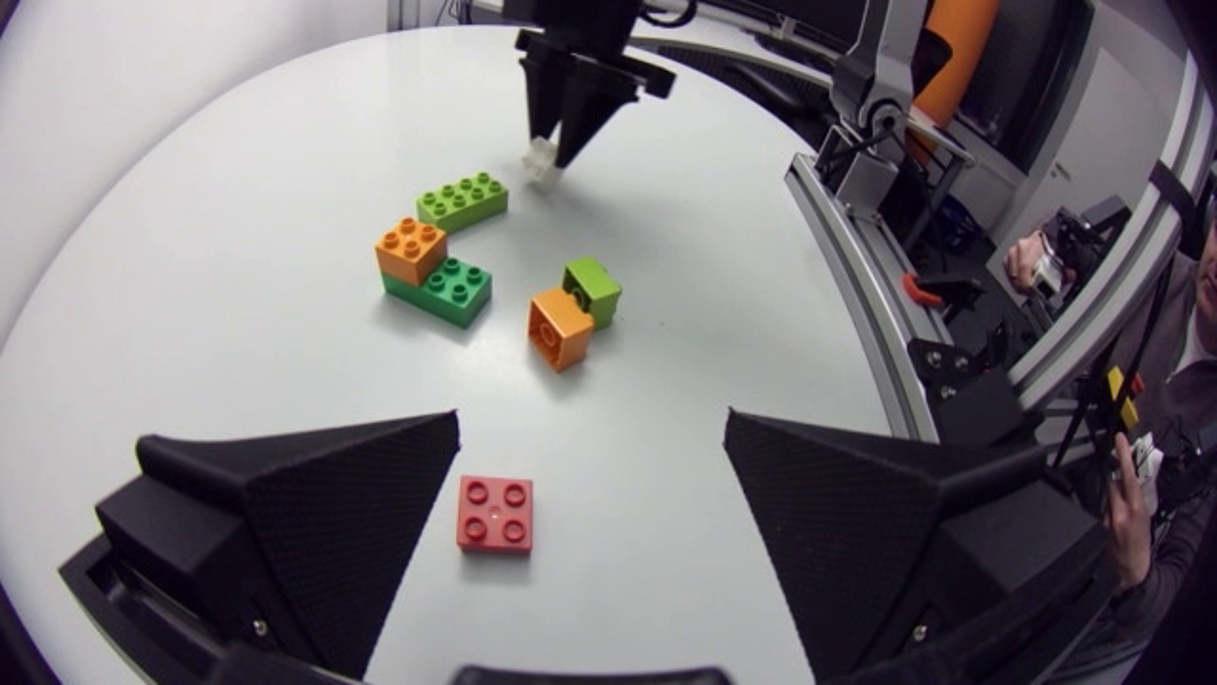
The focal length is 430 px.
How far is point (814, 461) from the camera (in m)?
0.069
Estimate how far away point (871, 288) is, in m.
0.289
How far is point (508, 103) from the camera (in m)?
0.466
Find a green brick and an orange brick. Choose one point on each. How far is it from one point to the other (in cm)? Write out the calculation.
Green brick: at (453, 292), depth ≈ 23.2 cm
Orange brick: at (411, 248), depth ≈ 22.3 cm
Offset across the image ≈ 3.3 cm
Depth offset = 23.2 − 22.3 = 0.9 cm
Total distance = √(offset across the image² + depth offset²) = √(3.3² + 0.9²) = 3.4 cm
